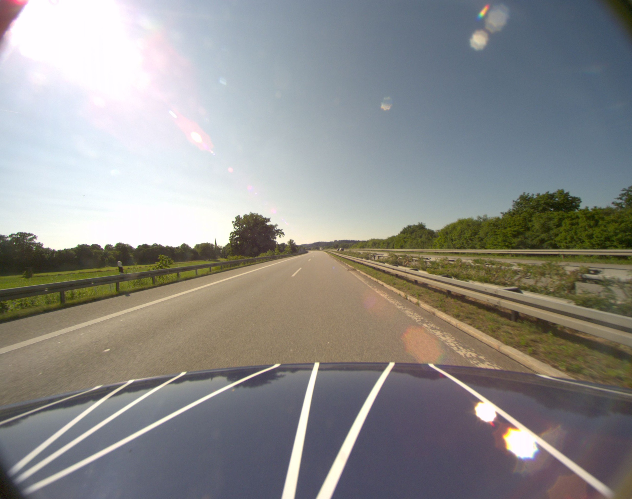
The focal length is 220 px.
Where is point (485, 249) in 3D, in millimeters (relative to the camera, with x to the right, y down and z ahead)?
(18744, -246, 24753)

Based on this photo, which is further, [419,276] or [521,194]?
[521,194]

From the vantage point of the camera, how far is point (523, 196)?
34.0m

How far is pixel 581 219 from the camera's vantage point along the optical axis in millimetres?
16185

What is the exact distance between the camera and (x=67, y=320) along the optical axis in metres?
5.79

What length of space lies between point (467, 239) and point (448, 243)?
4.39 metres

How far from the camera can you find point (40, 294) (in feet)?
21.4

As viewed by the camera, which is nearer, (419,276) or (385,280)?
(419,276)

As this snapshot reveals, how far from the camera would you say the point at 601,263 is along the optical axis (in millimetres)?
12389

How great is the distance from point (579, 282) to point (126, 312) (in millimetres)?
10451

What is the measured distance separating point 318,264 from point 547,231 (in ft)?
65.1

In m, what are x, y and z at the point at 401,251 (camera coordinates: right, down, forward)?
(16.54, -0.08, 43.52)

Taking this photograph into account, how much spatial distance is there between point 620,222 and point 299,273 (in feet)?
68.1

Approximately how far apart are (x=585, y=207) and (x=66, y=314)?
1274 inches

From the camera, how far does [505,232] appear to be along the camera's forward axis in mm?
21239

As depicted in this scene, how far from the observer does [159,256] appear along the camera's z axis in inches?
909

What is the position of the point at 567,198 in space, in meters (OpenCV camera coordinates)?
(33.62, -7.12, 29.87)

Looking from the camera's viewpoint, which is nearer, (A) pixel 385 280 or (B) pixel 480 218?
(A) pixel 385 280

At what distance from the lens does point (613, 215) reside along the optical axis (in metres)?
14.6

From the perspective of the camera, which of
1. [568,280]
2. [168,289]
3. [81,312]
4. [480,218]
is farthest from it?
[480,218]

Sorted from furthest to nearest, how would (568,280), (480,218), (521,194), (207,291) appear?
(521,194) > (480,218) > (207,291) > (568,280)

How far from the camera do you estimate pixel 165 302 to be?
7815 millimetres

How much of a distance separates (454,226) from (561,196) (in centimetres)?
1409
